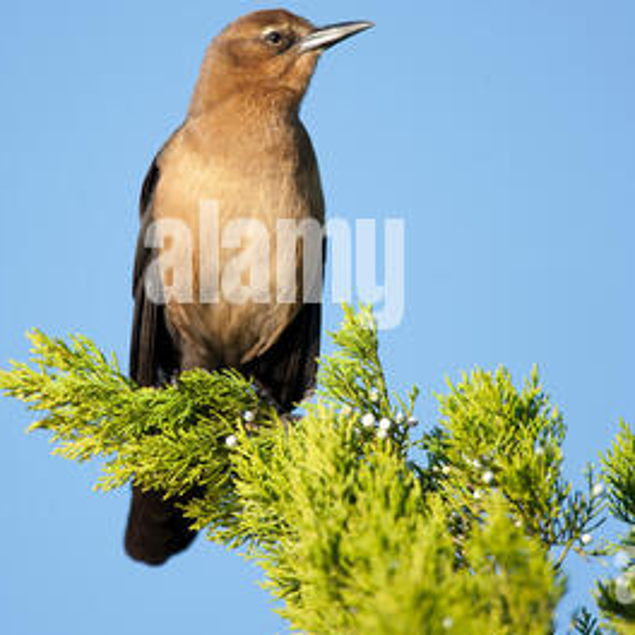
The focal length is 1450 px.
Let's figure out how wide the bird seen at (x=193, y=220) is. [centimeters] The estimated width of the bird seen at (x=193, y=220) is 7.9 centimeters.
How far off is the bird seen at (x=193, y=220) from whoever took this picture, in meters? In this image, the depth of the bird seen at (x=193, y=220) is roughly 0.598 meters.
